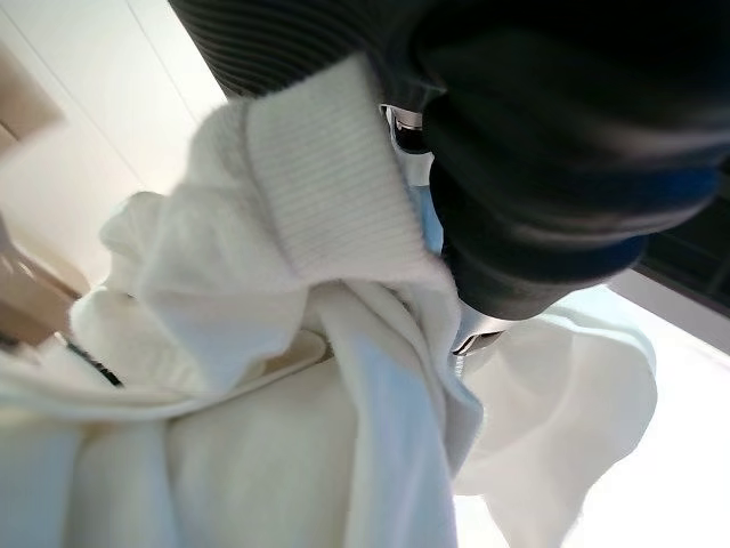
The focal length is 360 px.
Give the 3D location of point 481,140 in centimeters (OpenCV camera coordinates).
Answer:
(1.8, -2.6, 6.0)

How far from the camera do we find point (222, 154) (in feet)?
0.242

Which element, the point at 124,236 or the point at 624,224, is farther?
the point at 124,236

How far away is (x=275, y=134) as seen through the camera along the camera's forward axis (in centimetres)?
7.0

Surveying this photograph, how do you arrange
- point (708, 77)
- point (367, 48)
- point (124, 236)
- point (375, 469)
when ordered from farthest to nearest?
point (124, 236), point (375, 469), point (367, 48), point (708, 77)

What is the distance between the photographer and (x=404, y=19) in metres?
0.054

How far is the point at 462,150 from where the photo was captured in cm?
6.3

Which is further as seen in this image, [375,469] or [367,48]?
[375,469]

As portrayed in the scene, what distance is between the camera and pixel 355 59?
6.2cm

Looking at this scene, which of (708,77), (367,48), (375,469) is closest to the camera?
(708,77)

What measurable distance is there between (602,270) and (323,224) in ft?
0.195

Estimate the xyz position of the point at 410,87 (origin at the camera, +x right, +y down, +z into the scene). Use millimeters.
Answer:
(7, -39, 67)

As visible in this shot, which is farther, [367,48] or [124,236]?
[124,236]

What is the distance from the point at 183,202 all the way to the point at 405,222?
5.0 cm

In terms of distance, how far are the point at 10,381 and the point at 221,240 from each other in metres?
0.083

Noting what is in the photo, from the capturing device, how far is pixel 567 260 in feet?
0.237

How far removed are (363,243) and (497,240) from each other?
28 millimetres

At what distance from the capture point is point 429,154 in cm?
9.3

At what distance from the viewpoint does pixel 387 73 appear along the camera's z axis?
0.212 feet

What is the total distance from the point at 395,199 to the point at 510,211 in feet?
0.075

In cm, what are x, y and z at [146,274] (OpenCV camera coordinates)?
(-5.4, -0.5, 8.4)

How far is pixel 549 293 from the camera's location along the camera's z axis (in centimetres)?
7.8

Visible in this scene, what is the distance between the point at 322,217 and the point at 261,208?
1.4 centimetres
